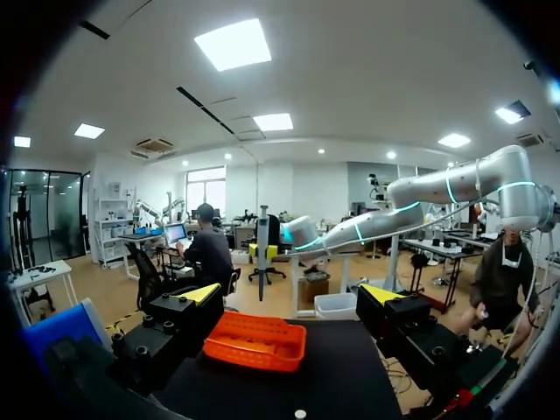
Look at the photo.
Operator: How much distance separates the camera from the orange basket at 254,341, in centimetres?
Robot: 48 centimetres
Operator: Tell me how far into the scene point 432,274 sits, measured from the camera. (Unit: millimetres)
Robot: 2575 millimetres
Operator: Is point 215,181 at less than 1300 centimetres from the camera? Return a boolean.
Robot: true
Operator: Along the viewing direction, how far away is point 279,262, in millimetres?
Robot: 3851 millimetres
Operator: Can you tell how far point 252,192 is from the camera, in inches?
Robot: 208 inches
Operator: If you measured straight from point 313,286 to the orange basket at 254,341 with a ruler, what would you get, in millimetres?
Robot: 1764 millimetres
